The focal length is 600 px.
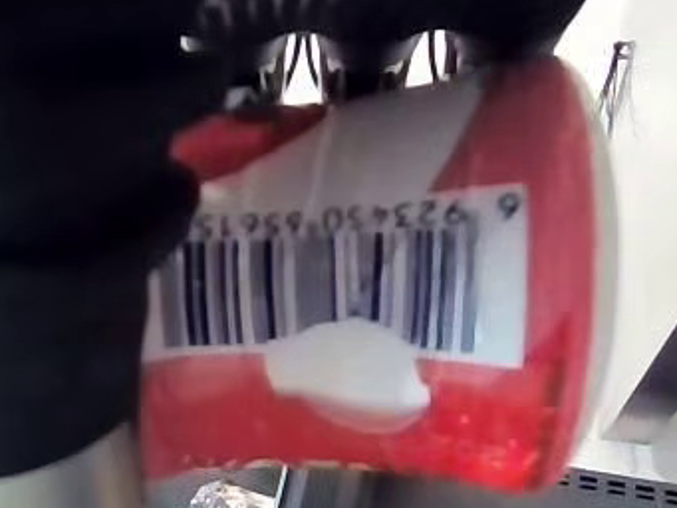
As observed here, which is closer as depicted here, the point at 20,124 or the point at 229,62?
the point at 20,124

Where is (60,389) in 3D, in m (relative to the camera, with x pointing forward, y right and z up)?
(0.058, -0.029, -0.014)

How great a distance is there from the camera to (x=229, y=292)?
8.3 centimetres

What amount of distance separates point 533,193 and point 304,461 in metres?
0.048

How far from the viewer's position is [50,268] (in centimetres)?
5.2

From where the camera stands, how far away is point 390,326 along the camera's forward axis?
8.4 cm

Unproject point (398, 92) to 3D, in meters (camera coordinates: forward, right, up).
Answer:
(0.091, 0.008, 0.022)

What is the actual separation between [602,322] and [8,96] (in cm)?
7.5

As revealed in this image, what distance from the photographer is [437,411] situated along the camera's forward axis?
0.084 metres

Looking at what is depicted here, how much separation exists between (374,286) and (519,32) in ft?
0.128

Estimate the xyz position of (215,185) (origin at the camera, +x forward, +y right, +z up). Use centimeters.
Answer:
(8.5, -1.7, 1.0)

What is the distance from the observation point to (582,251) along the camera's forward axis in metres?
0.082

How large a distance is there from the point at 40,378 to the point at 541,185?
64 millimetres

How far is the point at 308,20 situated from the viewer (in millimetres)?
82

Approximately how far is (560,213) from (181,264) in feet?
0.163

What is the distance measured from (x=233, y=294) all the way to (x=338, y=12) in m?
0.039

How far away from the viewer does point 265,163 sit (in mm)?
86

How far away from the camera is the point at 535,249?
81 millimetres

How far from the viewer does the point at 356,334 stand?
3.31 inches

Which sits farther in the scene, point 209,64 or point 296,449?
point 296,449

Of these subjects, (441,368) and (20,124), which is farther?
(441,368)
